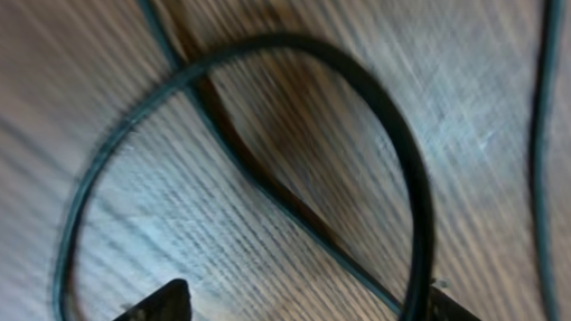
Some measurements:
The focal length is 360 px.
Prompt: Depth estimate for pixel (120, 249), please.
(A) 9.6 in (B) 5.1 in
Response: B

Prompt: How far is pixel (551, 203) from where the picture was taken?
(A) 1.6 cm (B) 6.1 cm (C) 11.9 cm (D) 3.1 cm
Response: C

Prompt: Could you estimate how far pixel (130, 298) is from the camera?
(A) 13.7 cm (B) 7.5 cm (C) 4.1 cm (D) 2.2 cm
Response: A

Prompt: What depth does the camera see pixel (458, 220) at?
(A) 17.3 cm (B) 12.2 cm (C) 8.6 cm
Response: B

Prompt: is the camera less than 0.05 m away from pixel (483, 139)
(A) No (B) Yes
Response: A

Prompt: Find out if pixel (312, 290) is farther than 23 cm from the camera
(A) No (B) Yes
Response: A

